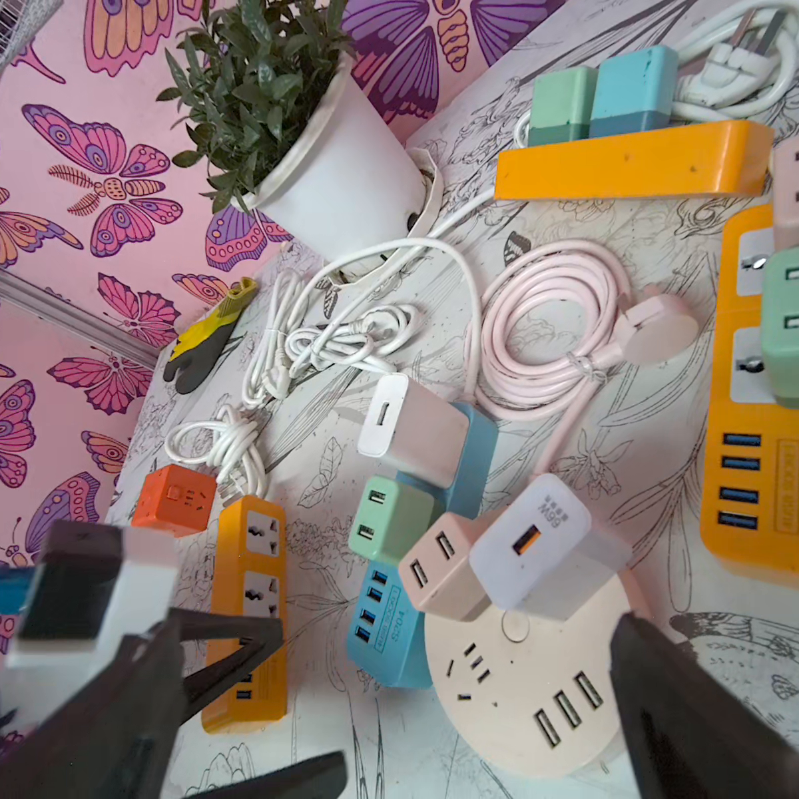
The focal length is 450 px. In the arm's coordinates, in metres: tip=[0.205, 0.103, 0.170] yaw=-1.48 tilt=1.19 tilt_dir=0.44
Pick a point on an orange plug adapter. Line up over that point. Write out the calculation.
Orange plug adapter: pixel (250, 706)
Spot straight below the gripper: (643, 687)
Gap right in the image ≈ -0.249 m
Gap up in the image ≈ -0.006 m
Image right, in the arm's axes = (cos(yaw), sin(yaw)) = (cos(-1.48), sin(-1.48)) = (0.091, -0.996)
Image up, in the arm's axes = (-sin(yaw), cos(yaw)) = (0.996, 0.091)
Move = gap right × image right + gap up × image up = -0.249 × (0.091, -0.996) + (-0.006) × (0.996, 0.091) = (-0.029, 0.247) m
Target = tip + move = (0.205, 0.103) + (-0.029, 0.247) = (0.176, 0.350) m
Length of the move = √((-0.029)² + 0.247²) = 0.249 m
Lined up already (within 0.02 m)? 0.249 ≥ 0.02, so no
